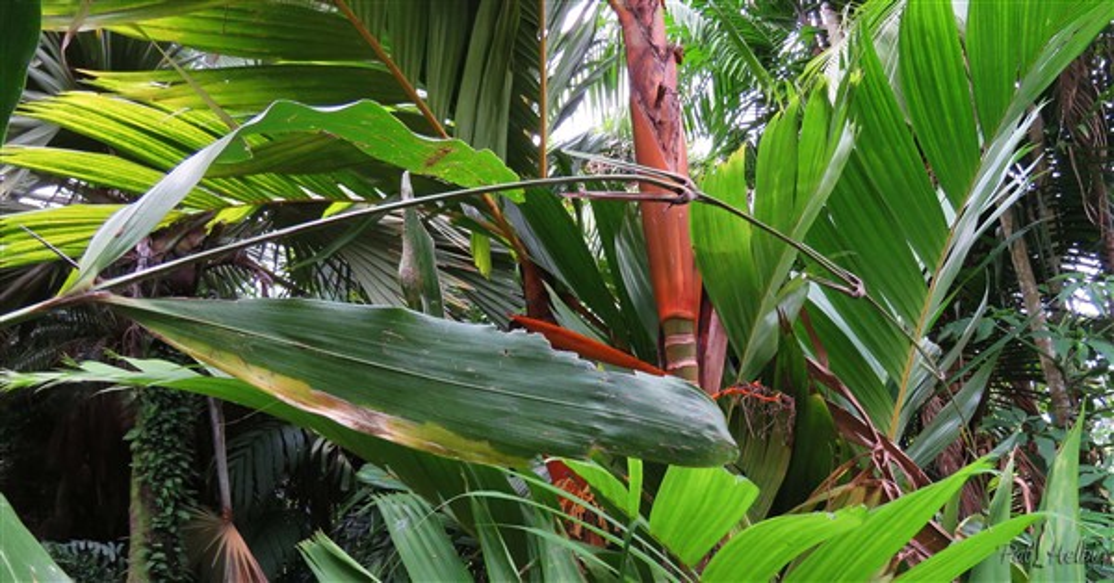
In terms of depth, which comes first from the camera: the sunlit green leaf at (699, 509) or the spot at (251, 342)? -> The spot at (251, 342).
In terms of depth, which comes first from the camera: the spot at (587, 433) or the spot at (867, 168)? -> The spot at (587, 433).
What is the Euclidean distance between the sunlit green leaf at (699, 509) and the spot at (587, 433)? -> 0.308 meters.
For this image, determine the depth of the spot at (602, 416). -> 1.125 meters.
